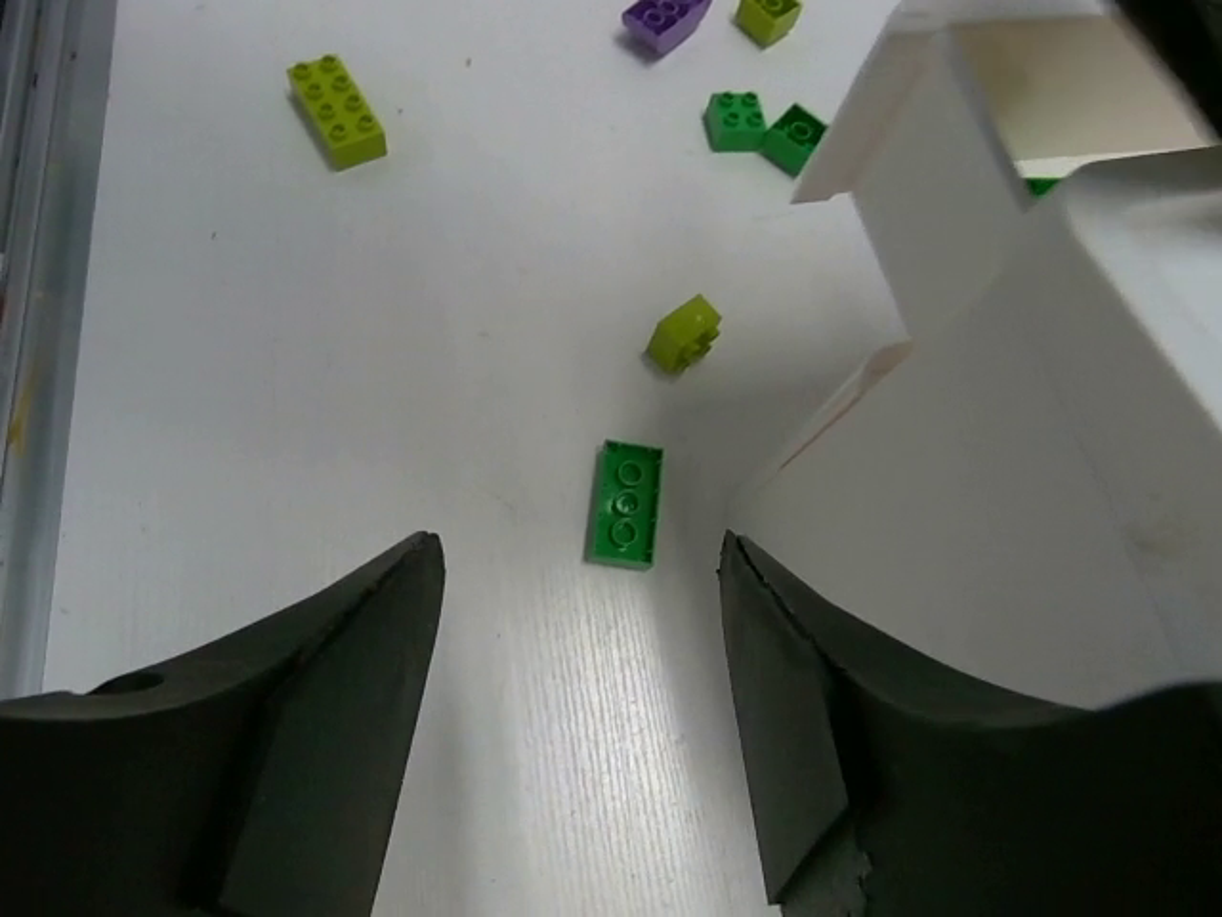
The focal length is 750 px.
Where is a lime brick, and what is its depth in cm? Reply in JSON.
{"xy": [684, 335], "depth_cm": 40.0}
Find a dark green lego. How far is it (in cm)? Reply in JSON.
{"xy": [795, 134], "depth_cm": 47.6}
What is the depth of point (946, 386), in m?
0.216
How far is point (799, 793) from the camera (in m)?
0.093
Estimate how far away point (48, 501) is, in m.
0.347
